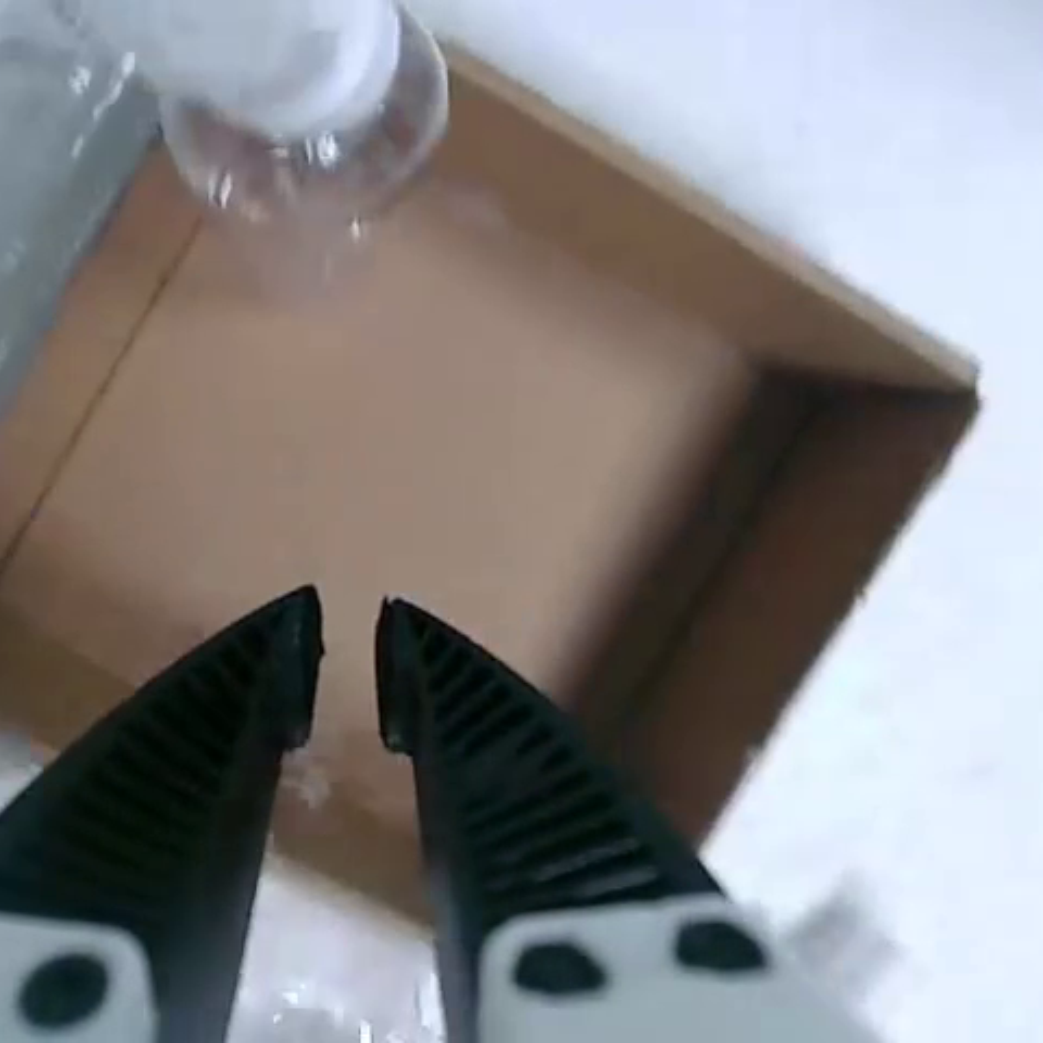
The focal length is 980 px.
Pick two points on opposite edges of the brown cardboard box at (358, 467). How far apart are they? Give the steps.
Actual span ≈ 16.5 cm
Opposite edges: (66, 299), (778, 710)
Apparent span = √((778 - 66)² + (710 - 299)²) = 822 px
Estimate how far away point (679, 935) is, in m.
0.078
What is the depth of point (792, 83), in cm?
24.1
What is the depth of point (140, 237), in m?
0.202
